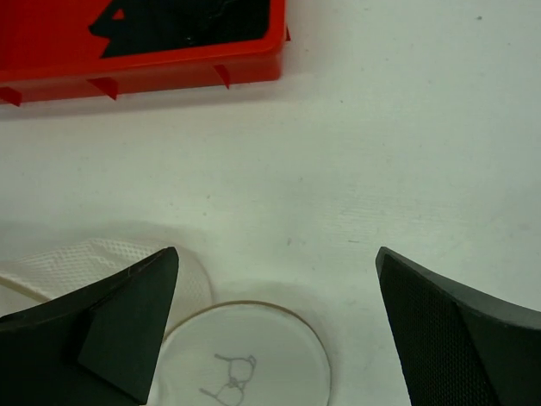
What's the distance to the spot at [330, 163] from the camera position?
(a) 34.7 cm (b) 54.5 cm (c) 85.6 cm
a
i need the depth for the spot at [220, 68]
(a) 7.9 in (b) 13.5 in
b
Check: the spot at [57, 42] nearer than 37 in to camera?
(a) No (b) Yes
b
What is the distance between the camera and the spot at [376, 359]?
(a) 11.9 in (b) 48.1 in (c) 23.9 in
a
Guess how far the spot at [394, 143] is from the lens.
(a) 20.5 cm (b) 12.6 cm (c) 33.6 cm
c
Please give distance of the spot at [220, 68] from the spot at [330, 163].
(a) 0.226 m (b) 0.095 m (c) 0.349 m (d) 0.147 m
d
